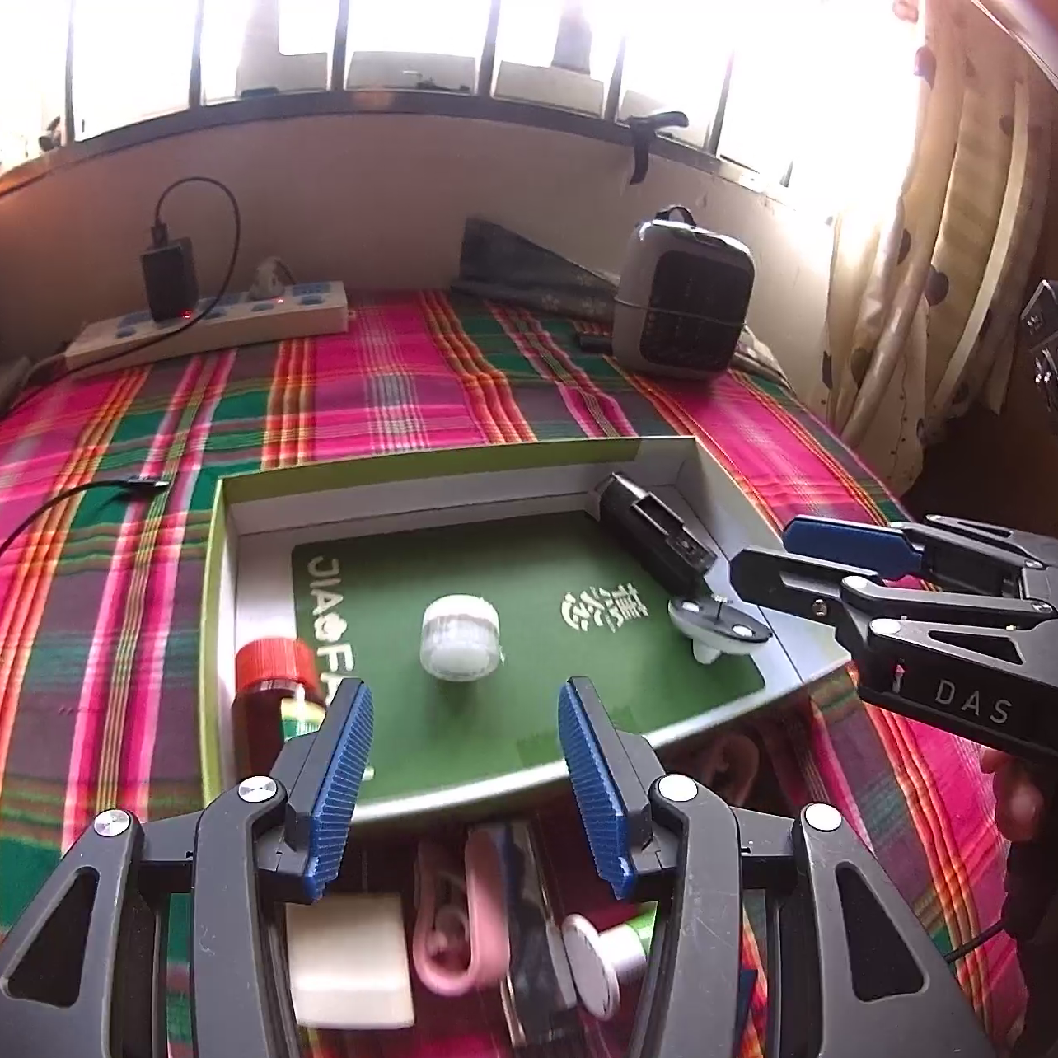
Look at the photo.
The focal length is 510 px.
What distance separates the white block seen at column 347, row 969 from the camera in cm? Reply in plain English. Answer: The distance between the camera and the white block seen at column 347, row 969 comes out to 9.9 centimeters.
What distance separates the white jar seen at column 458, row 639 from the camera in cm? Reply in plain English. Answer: The distance between the camera and the white jar seen at column 458, row 639 comes out to 16.7 centimeters.
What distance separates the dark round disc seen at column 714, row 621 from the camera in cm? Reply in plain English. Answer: The distance between the camera and the dark round disc seen at column 714, row 621 comes out to 18.4 centimeters.
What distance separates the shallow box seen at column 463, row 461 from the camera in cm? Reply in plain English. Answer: The distance between the camera and the shallow box seen at column 463, row 461 comes out to 22.4 centimeters.
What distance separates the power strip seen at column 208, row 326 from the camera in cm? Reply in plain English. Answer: The distance between the camera and the power strip seen at column 208, row 326 comes out to 34.2 centimeters.
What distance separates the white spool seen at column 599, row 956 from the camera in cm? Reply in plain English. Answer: The distance between the camera and the white spool seen at column 599, row 956 comes out to 9.7 centimeters.
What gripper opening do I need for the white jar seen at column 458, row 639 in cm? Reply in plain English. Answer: The width across the white jar seen at column 458, row 639 works out to 2.7 centimeters.
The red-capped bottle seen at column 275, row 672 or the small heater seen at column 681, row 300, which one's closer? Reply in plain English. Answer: Between the small heater seen at column 681, row 300 and the red-capped bottle seen at column 275, row 672, the lens is nearest to the red-capped bottle.
